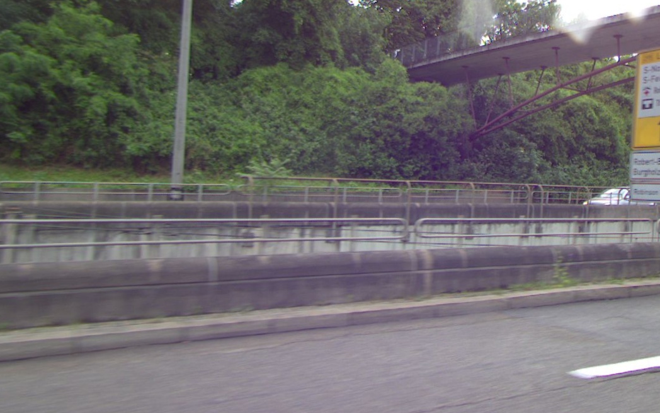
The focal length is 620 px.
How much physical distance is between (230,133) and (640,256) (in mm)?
19818

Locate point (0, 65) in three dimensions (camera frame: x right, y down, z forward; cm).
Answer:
(-1184, -498, 2497)

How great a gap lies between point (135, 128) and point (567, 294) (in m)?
20.4

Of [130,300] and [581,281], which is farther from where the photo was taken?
[581,281]

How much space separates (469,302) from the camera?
8.12m

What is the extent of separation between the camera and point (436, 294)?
8216 mm

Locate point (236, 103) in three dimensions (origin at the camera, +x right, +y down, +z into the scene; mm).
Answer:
(-4217, -4619, 29955)

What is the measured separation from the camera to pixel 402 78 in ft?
98.7

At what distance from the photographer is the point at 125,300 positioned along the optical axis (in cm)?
693

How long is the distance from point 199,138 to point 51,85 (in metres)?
5.63

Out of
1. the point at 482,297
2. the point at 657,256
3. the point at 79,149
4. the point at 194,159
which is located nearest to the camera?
the point at 482,297

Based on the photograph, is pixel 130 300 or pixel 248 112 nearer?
pixel 130 300

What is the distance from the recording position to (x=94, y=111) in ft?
80.1

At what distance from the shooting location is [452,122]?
1247 inches

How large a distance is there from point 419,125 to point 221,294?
890 inches

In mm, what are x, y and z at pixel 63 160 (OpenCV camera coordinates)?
(-9700, -1661, 25053)

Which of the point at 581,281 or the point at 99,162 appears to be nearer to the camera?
the point at 581,281

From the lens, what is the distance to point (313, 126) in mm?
29018

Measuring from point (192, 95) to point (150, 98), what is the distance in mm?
2064

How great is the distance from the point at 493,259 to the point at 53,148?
813 inches

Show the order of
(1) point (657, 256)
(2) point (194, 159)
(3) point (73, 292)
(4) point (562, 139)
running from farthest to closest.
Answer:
(4) point (562, 139), (2) point (194, 159), (1) point (657, 256), (3) point (73, 292)

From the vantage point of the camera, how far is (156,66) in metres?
28.0

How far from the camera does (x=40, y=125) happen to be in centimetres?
2710
